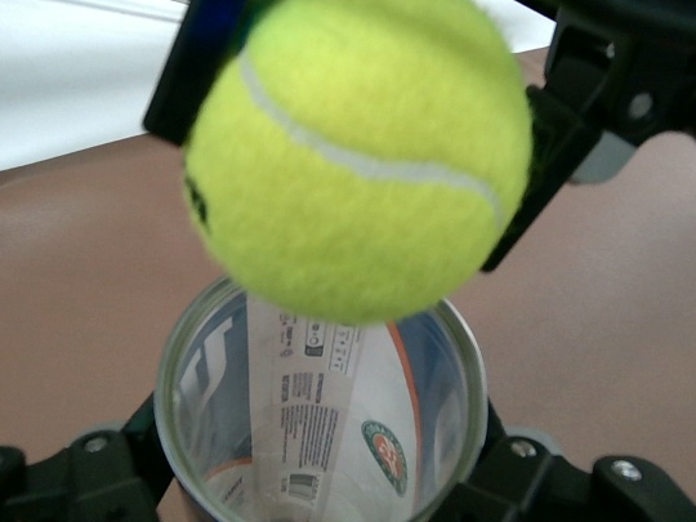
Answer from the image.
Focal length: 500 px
Q1. What move in the gripper's own frame would carry the fingertips to the tennis ball at pixel 358,147?
A1. 11 mm right, then 81 mm up, then 76 mm back.

Q2. From the wrist cam's point of view, where is the can at pixel 293,418 relative to the gripper's aim, horizontally and vertically?
A2. 11 mm left, then 4 mm down.

